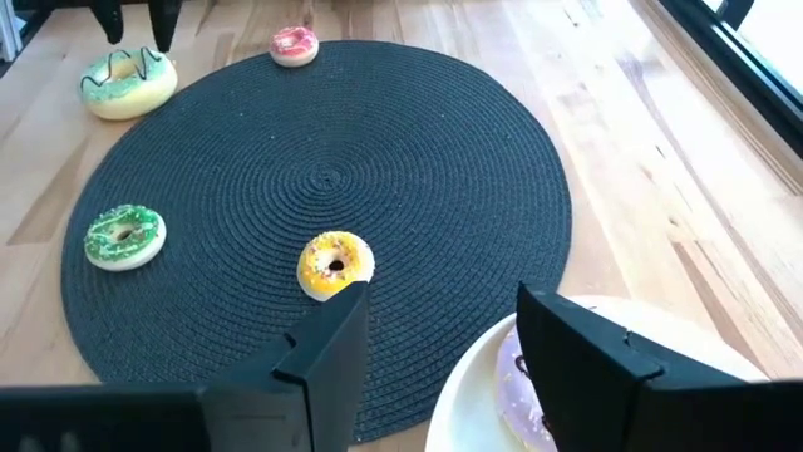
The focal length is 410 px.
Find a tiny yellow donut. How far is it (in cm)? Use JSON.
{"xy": [335, 261], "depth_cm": 26.4}
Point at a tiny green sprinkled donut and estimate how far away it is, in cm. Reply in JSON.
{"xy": [127, 234], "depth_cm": 28.2}
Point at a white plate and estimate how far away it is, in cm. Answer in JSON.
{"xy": [467, 426], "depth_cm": 21.3}
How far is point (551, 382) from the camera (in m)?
0.08
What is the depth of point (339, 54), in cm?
42.6
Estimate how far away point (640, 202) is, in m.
0.30
